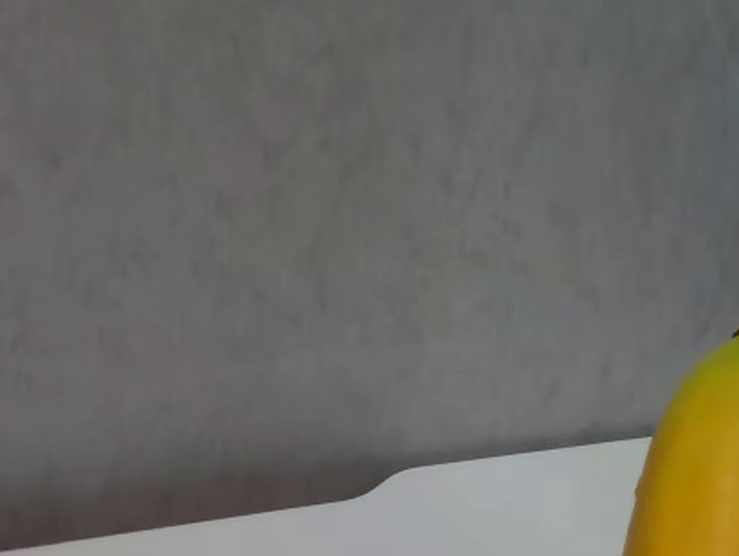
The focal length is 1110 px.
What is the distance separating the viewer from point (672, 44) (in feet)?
2.145

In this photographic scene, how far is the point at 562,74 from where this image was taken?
629 millimetres

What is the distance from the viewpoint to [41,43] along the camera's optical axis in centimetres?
50.8

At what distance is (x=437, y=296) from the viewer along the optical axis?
65.0 centimetres

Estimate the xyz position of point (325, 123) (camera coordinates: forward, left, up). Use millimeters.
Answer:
(579, 22, 79)

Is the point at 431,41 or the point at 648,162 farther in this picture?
the point at 648,162

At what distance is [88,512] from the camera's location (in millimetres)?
605

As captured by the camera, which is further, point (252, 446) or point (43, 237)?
point (252, 446)

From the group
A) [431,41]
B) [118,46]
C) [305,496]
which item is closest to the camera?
[118,46]

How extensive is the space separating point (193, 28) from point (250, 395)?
0.202 m

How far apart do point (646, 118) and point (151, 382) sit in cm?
32.6

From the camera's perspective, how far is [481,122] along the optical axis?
0.618 meters

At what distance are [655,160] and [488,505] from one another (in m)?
0.234

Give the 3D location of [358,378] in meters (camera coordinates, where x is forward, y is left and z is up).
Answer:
(0.649, 0.006, -0.059)

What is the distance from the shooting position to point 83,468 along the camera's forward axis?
59.3cm

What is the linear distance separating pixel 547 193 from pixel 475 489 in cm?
18.1

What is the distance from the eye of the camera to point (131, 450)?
60.2 cm

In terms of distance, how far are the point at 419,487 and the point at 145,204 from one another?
0.233 metres

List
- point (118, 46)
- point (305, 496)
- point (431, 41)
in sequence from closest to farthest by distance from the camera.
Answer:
point (118, 46) < point (431, 41) < point (305, 496)

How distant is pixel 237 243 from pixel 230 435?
11.4 cm

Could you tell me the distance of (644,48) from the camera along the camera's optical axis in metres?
0.646

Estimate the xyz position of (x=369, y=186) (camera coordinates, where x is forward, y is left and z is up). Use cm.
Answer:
(60.3, 0.0, 4.9)

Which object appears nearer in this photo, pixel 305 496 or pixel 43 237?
pixel 43 237
